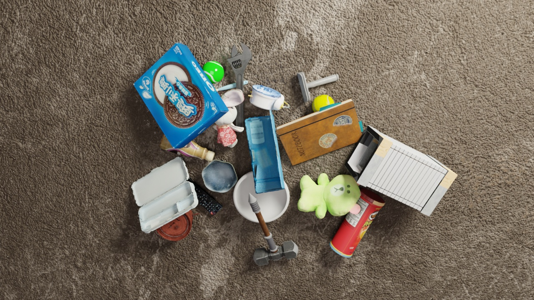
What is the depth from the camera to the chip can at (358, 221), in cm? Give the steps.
Edge pixels: (374, 192), (339, 255)
True size across the view ≈ 23.0 cm
Size in the image = √((374 − 339)² + (255 − 192)²) = 72 px
Focal length ≈ 380 px
Distance = focal length × true size / size in the image = 380 × 23.0 / 72 = 121.4 cm
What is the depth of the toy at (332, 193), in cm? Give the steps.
Edge pixels: (300, 195), (360, 195)
True size across the view ≈ 18.8 cm
Size in the image = 360 − 300 = 60 px
Distance = focal length × true size / size in the image = 380 × 18.8 / 60 = 119.1 cm
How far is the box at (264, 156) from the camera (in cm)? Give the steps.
Edge pixels: (258, 116), (270, 191)
True size across the view ≈ 22.0 cm
Size in the image = √((270 − 258)² + (191 − 116)²) = 76 px
Distance = focal length × true size / size in the image = 380 × 22.0 / 76 = 110.0 cm
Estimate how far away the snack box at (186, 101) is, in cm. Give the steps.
Edge pixels: (157, 61), (204, 131)
True size across the view ≈ 24.3 cm
Size in the image = √((204 − 157)² + (131 − 61)²) = 84 px
Distance = focal length × true size / size in the image = 380 × 24.3 / 84 = 109.9 cm
